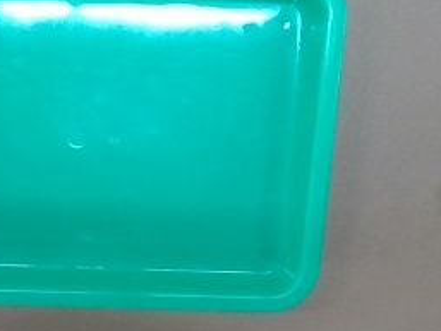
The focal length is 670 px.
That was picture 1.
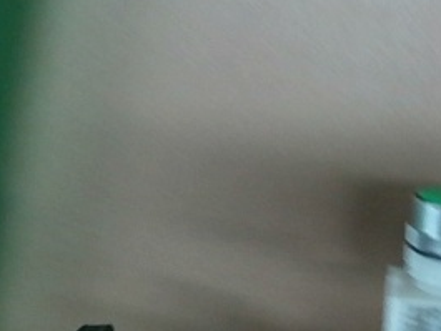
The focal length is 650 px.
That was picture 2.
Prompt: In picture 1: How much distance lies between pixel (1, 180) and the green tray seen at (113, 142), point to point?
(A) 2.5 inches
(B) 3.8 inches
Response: B

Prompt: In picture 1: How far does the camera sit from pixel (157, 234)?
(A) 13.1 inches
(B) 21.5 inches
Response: B

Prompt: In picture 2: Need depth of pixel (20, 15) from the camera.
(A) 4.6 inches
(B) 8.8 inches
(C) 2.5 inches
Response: B

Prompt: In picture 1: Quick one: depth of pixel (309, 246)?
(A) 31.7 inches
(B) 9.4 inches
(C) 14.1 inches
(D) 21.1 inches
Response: D

